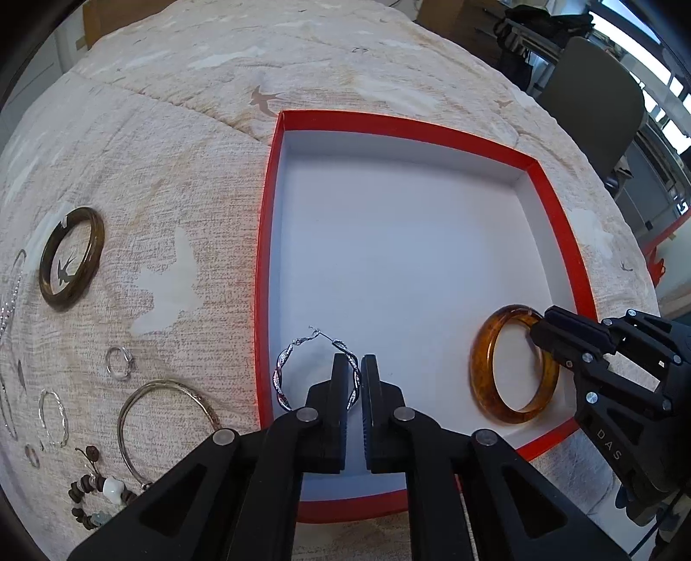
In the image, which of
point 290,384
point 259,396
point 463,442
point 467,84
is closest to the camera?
point 463,442

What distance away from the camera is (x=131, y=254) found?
0.114 meters

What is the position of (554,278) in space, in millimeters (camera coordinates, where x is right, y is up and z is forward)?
(157, 12, 162)

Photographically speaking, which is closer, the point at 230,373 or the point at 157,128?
the point at 230,373

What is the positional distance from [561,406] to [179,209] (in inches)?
11.16

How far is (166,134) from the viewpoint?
6.01 inches

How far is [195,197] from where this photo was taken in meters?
0.134

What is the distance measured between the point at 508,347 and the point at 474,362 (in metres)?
0.031

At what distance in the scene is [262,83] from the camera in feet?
0.645

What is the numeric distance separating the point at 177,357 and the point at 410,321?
0.390 feet

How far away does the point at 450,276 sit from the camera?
151mm

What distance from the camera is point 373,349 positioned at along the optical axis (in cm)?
12.8

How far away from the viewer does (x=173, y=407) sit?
98mm

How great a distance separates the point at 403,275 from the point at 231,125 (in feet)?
0.578

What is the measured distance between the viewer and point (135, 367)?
0.323ft

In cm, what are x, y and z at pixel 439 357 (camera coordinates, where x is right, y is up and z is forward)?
(4.6, -3.3, 13.3)

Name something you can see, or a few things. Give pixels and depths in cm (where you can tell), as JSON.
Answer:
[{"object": "dark bangle", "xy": [71, 258]}, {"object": "red box", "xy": [557, 224], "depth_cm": 15.6}, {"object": "twisted silver hoop earring", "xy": [317, 373]}, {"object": "bed", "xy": [172, 193], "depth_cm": 13.2}]

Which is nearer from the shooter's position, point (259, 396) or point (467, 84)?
point (259, 396)
